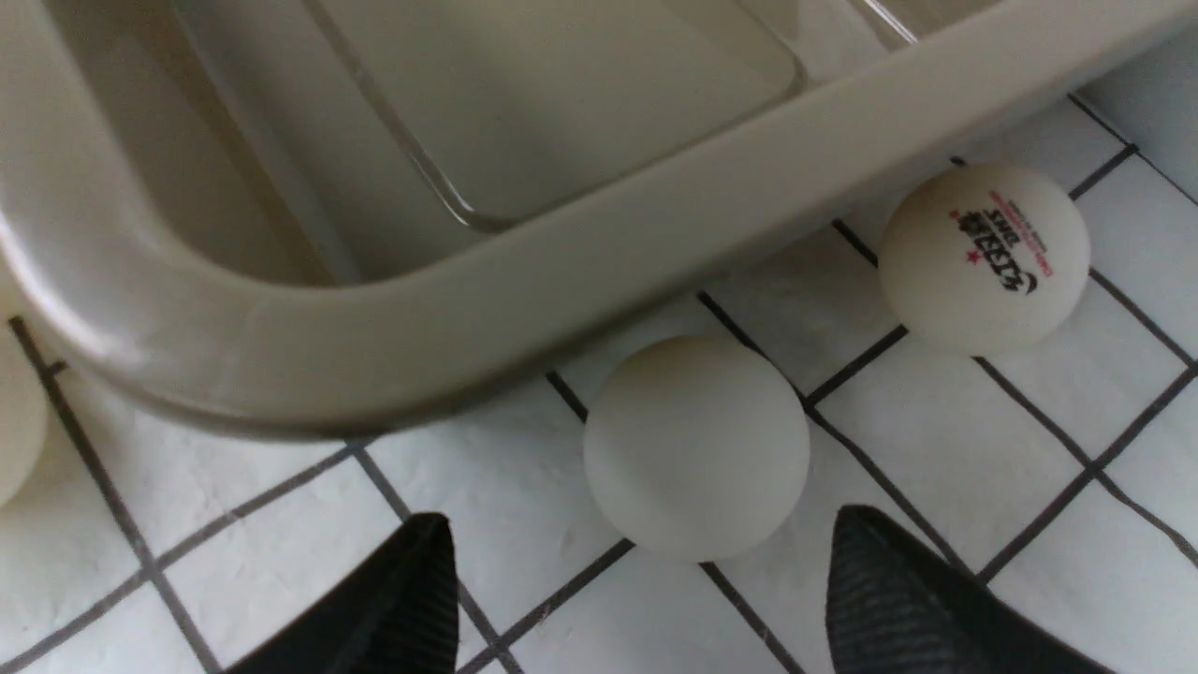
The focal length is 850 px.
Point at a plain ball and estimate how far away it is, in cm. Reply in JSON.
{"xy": [696, 443], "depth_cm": 14.5}
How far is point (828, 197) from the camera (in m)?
0.095
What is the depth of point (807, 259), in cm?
19.7
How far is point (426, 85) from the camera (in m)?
0.206
